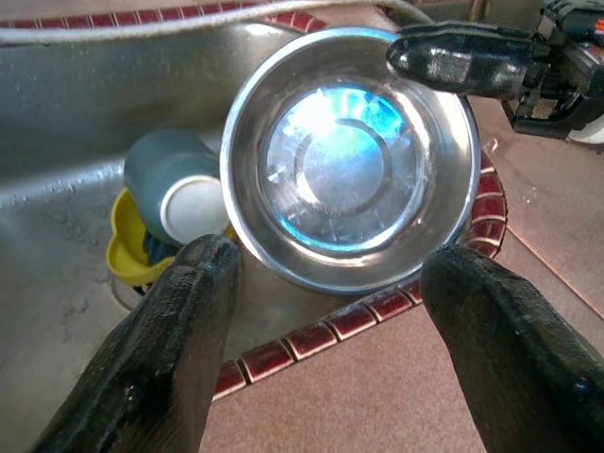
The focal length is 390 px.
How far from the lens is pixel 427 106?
0.737 feet

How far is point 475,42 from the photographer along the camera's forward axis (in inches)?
7.16

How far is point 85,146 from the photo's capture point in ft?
1.264

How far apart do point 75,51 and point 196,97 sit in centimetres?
11.6

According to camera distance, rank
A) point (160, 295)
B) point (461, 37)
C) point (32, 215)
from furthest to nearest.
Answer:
point (32, 215), point (461, 37), point (160, 295)

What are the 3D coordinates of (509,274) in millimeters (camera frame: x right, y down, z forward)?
(43, 11, 80)

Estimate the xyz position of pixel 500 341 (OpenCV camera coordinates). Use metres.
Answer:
(0.036, 0.022, 0.069)

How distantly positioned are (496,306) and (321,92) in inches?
7.08

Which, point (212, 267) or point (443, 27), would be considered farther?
point (443, 27)

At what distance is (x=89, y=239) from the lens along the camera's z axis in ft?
1.230

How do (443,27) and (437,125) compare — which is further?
(437,125)

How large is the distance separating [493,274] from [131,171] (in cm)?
29.9

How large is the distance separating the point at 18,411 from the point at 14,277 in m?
0.128

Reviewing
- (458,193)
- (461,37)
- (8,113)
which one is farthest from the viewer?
(8,113)

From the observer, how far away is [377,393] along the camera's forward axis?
0.144 meters

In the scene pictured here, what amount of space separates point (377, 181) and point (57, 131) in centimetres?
31.8

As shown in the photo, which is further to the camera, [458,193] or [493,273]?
[458,193]

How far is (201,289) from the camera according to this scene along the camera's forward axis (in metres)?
0.073

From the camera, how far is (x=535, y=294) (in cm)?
7.2

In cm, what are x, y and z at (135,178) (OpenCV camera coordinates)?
(-13.6, -3.6, 29.9)

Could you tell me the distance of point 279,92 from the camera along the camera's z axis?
213 mm

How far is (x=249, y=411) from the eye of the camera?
5.37 inches

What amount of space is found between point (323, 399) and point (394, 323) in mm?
46
